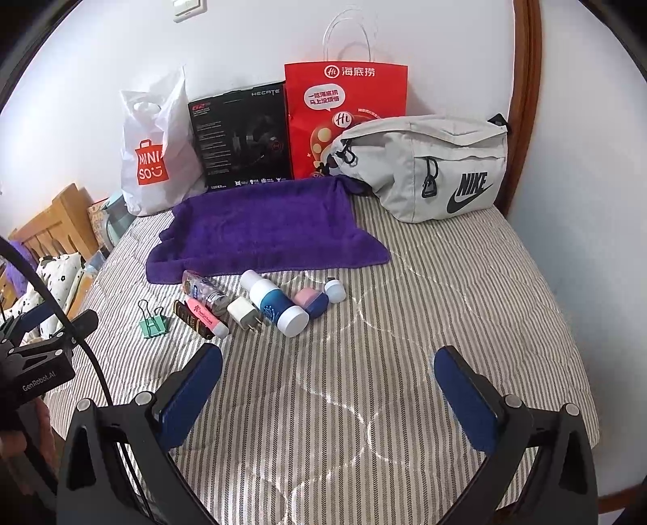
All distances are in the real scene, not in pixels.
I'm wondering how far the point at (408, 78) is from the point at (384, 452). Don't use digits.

sixty-seven centimetres

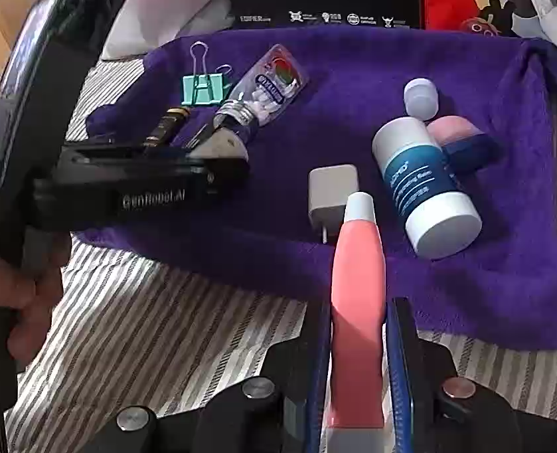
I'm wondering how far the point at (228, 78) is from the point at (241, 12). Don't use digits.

eleven centimetres

